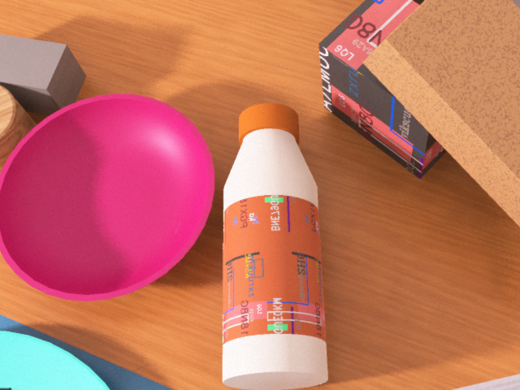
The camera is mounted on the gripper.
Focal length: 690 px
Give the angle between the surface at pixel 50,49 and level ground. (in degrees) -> 0
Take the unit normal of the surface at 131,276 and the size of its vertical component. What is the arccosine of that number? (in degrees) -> 39
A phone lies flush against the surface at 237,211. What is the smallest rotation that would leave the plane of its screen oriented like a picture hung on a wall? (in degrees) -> 54
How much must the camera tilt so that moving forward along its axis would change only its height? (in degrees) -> 26
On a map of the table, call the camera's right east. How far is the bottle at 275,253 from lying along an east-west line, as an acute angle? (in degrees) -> 89
